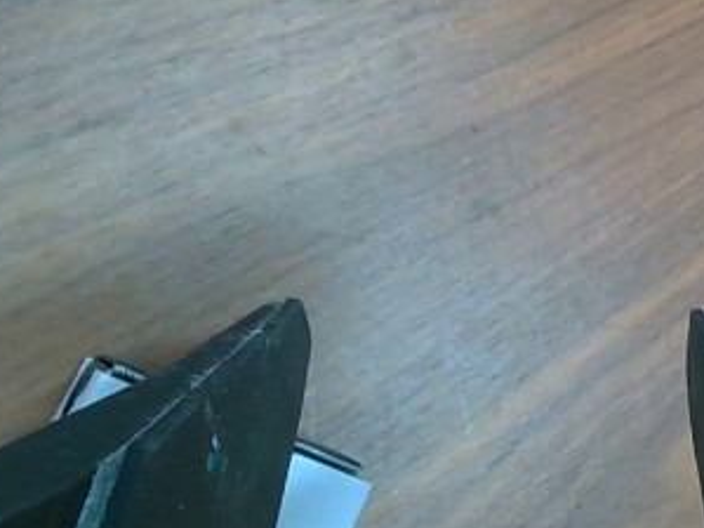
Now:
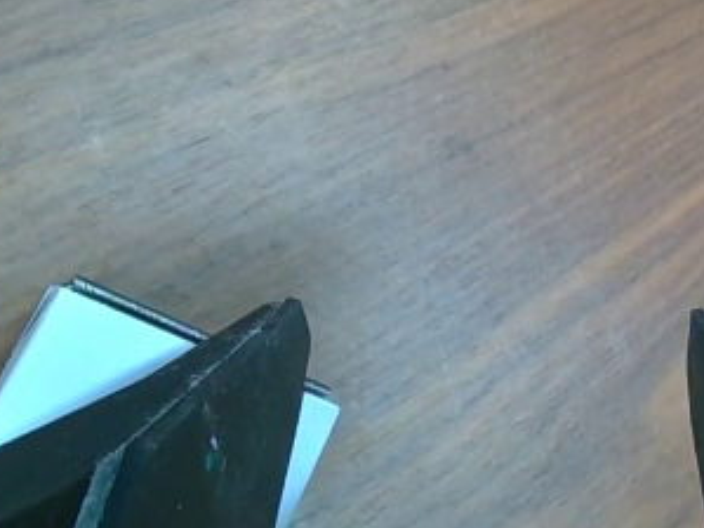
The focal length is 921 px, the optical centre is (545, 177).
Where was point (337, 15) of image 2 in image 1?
[369, 79]
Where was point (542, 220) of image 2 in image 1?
[567, 280]
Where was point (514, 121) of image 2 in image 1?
[541, 181]
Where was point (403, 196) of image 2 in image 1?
[431, 260]
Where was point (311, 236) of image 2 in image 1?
[341, 302]
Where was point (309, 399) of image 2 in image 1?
[342, 478]
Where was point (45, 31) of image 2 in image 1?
[83, 103]
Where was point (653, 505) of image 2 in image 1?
out of view
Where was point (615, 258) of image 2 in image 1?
[638, 316]
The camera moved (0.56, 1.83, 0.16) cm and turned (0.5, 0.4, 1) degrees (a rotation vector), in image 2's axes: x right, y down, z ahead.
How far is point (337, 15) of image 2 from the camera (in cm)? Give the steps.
Same point in image 1: (369, 79)
Lens distortion: small
Without the rotation = (369, 79) rotated by (-0.5, -0.4, -1) degrees = (361, 90)
Disparity in y = 90 - 15 = 75 px
Pixels from centre = 90 - 177 = -87 px
Depth = (focal length × move down - pixels from centre × move ahead) / disparity = (921 × 1.83 - (-87) × 0.16) / 75 = (1685.43 - (-13.92)) / 75 = 1699.35 / 75 = 22.7 cm
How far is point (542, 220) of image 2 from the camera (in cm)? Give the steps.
Same point in image 1: (567, 280)
Lens distortion: small
Without the rotation = (567, 280) rotated by (-0.5, -0.4, -1) degrees = (562, 288)
Disparity in y = 288 - 220 = 68 px
Pixels from centre = 288 - 177 = 111 px
Depth = (focal length × move down - pixels from centre × move ahead) / disparity = (921 × 1.83 - 111 × 0.16) / 68 = (1685.43 - 17.76) / 68 = 1667.67 / 68 = 24.5 cm
